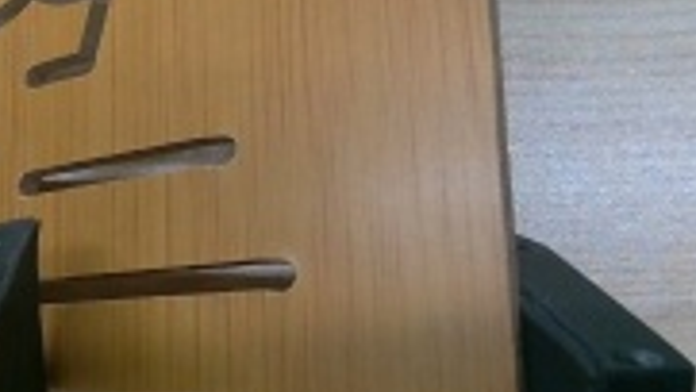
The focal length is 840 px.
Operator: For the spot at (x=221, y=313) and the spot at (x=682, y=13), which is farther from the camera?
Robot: spot at (x=682, y=13)
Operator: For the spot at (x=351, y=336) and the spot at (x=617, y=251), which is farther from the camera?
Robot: spot at (x=617, y=251)
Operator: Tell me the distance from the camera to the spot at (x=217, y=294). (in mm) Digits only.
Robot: 90
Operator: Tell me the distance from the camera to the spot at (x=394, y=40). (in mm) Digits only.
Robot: 89
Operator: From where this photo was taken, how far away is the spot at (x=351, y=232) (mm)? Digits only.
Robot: 87
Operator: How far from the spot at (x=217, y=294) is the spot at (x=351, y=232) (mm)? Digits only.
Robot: 16
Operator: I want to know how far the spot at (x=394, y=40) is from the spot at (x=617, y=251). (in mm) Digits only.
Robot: 62
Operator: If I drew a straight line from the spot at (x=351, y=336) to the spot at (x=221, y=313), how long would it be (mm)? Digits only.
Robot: 15
